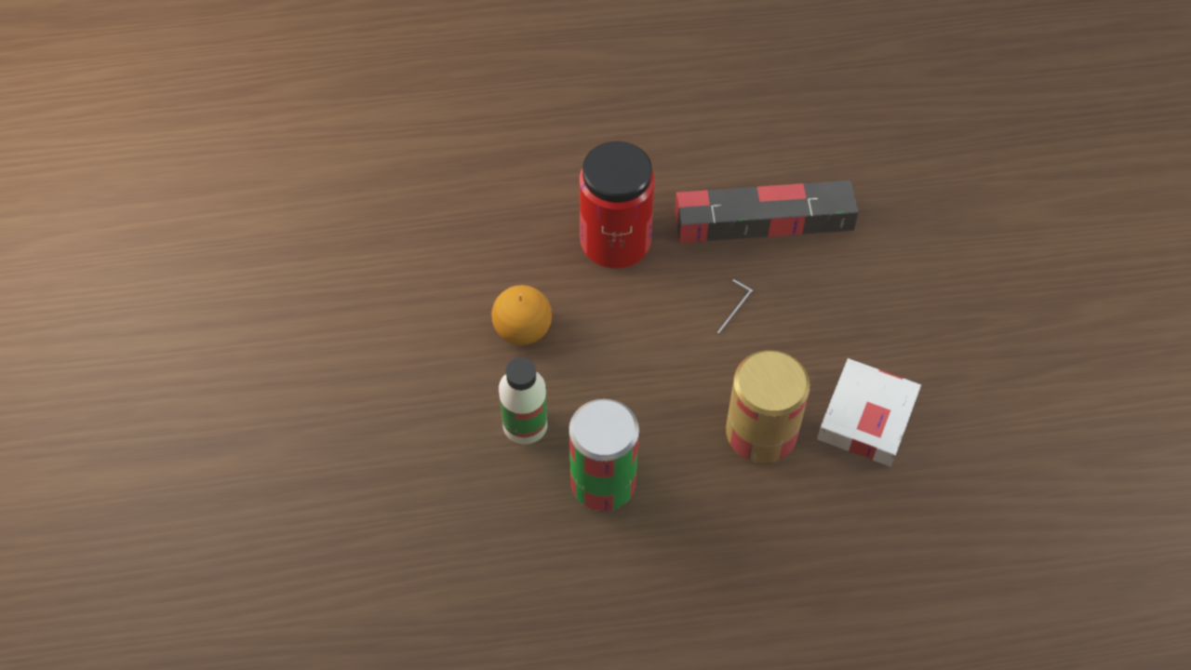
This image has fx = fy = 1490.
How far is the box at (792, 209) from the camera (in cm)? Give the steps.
Real span ≈ 20.1 cm
Edge pixels: (676, 217), (856, 205)
Span in the image = √((856 − 676)² + (217 − 205)²) = 180 px
Distance from the camera = focal length × real span / span in the image = 1490 × 20.1 / 180 = 166.4 cm
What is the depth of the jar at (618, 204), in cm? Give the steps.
Real span ≈ 7.6 cm
Edge pixels: (580, 204), (652, 204)
Span in the image = 652 − 580 = 72 px
Distance from the camera = focal length × real span / span in the image = 1490 × 7.6 / 72 = 157.3 cm
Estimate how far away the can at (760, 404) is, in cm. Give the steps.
Real span ≈ 7.1 cm
Edge pixels: (731, 400), (803, 412)
Span in the image = √((803 − 731)² + (412 − 400)²) = 73 px
Distance from the camera = focal length × real span / span in the image = 1490 × 7.1 / 73 = 144.9 cm
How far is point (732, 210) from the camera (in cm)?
165.4
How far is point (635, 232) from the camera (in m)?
1.600
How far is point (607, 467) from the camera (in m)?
1.416
